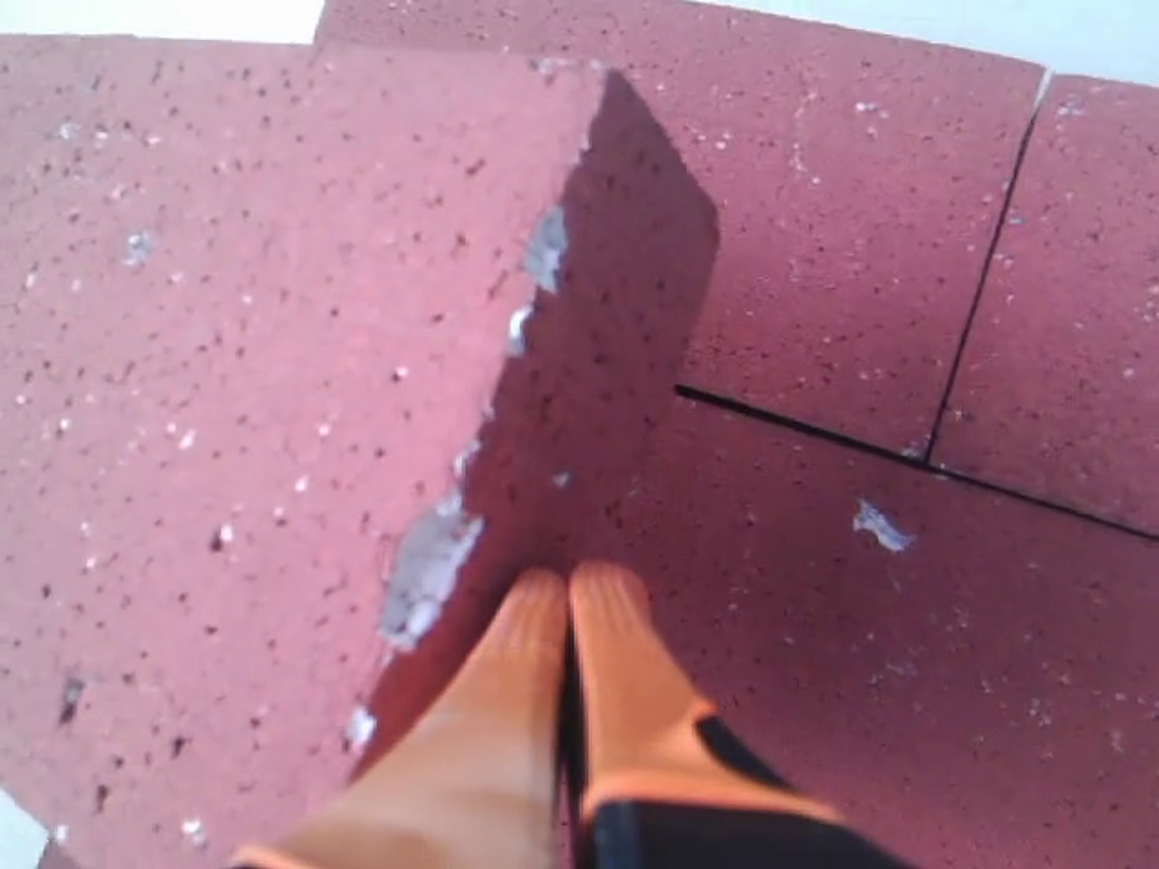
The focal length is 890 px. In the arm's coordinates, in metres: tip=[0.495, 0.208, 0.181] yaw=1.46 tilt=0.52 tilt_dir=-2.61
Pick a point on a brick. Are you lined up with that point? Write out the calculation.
Brick: at (1053, 417)
Going straight down, the gripper lands at: (732, 530)
Gap right in the image ≈ 0.085 m
Gap up in the image ≈ 0.035 m
Image right, in the arm's axes = (cos(yaw), sin(yaw)) = (cos(1.46), sin(1.46)) = (0.111, 0.994)
Image up, in the arm's axes = (-sin(yaw), cos(yaw)) = (-0.994, 0.111)
Move = gap right × image right + gap up × image up = 0.085 × (0.111, 0.994) + 0.035 × (-0.994, 0.111) = (-0.025, 0.088) m
New position = tip + move = (0.495, 0.208) + (-0.025, 0.088) = (0.470, 0.296) m
Distance to move = √((-0.025)² + 0.088²) = 0.091 m
Lined up (within 0.02 m)? 0.091 ≥ 0.02, so no
